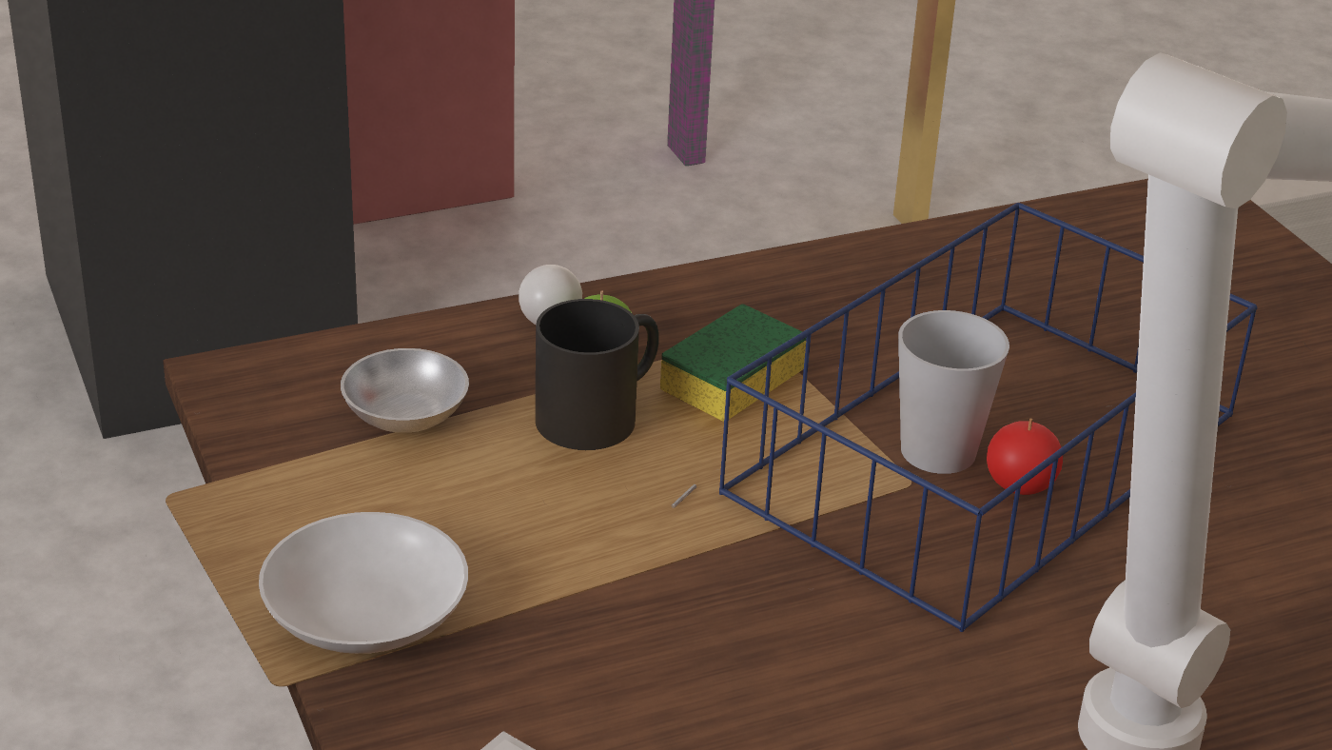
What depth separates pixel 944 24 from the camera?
3612mm

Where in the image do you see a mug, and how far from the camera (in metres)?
[591,382], 1.736 metres

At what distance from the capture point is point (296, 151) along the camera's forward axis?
10.140 ft

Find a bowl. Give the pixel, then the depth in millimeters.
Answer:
[363,582], 1617 millimeters

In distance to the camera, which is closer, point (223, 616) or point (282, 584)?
point (282, 584)

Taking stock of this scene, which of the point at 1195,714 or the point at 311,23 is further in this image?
the point at 311,23

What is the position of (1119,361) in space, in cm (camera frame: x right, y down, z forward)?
(40.1, -1.2, 190.9)

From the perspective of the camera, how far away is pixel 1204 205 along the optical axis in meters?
1.18

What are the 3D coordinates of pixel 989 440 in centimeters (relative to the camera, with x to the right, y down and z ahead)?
(27.2, 5.5, 181.1)

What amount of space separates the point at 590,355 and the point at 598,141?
2.39 meters

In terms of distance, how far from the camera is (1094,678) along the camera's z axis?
1.52 m

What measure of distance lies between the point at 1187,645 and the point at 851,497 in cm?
37.5

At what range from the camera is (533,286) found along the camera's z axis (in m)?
1.89

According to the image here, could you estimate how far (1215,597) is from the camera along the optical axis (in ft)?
5.42

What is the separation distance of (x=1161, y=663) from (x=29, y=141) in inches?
97.13

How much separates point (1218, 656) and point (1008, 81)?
301.8 cm

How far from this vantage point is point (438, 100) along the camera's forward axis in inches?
146.04

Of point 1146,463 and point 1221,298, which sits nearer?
point 1221,298

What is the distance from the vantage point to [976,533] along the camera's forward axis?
1.55 meters
